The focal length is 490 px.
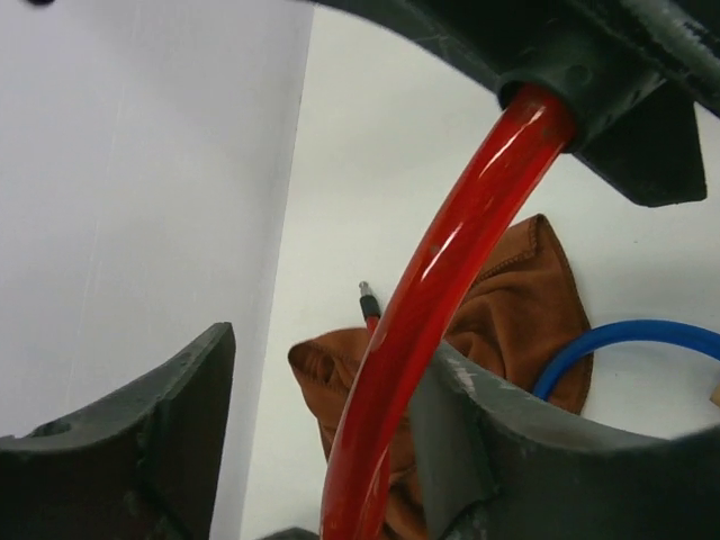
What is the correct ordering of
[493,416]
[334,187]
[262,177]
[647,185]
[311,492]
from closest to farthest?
[493,416] < [647,185] < [311,492] < [334,187] < [262,177]

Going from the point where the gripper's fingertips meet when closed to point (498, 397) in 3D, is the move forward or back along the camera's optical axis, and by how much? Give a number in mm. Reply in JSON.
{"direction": "back", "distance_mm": 59}

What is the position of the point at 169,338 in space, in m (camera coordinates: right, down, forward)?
(-0.252, 0.089, 0.622)

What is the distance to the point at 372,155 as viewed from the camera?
0.552 meters

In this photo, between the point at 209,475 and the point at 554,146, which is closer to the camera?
the point at 554,146

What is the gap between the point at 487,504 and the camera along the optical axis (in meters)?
0.075

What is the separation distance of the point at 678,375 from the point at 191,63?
0.649 metres

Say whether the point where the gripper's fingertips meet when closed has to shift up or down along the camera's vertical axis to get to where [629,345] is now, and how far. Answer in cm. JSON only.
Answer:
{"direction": "down", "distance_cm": 2.7}

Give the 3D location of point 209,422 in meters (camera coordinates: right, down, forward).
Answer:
(-0.036, 0.036, 0.112)

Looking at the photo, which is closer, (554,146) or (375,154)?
(554,146)

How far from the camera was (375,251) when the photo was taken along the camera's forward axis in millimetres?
519

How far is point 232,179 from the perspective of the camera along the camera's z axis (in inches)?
26.88

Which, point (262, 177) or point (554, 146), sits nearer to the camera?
point (554, 146)

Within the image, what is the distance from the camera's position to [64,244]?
554 mm

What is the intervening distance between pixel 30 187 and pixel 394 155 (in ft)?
1.371

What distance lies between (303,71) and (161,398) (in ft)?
2.438

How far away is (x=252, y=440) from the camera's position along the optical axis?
26.33 inches

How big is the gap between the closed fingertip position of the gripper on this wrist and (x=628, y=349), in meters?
0.234

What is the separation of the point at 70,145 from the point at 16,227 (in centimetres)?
11.6

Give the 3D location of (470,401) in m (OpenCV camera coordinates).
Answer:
(0.019, 0.023, 0.087)

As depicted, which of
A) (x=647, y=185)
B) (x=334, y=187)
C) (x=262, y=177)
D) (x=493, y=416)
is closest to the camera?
(x=493, y=416)

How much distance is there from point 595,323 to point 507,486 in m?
0.286

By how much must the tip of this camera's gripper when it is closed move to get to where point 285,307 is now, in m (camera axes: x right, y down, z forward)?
(-0.090, 0.032, 0.505)

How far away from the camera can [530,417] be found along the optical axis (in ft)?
0.259

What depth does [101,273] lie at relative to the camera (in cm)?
57.6

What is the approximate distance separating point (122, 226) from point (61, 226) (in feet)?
0.224

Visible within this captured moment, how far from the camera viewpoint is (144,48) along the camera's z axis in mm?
615
